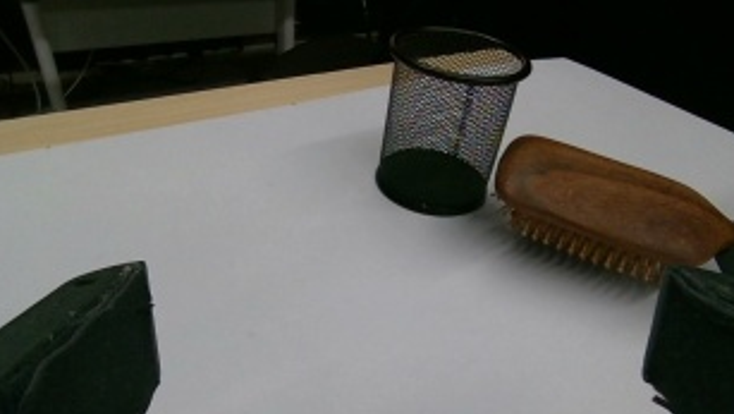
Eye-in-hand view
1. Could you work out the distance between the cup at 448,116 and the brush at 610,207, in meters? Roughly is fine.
0.11 meters
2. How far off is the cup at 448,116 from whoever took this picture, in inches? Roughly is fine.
12 inches
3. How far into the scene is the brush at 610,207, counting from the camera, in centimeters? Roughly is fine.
30 centimeters
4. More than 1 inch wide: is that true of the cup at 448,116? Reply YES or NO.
YES
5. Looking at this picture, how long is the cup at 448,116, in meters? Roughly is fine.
0.13 meters
